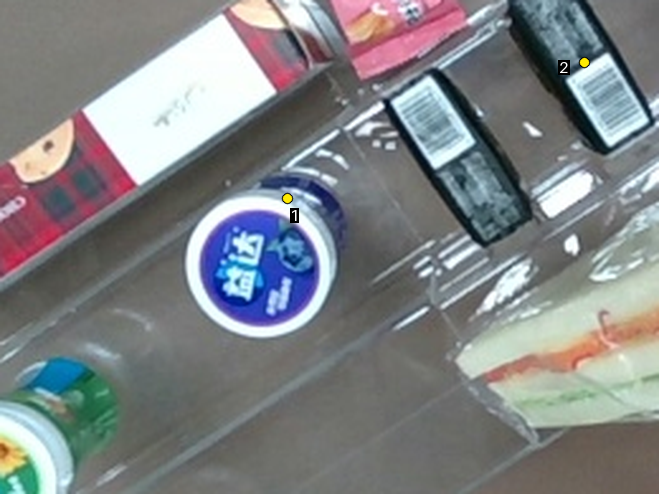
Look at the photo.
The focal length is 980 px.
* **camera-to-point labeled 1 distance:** 15.1in
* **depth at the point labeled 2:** 14.8in
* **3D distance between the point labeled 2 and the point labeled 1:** 5.0in
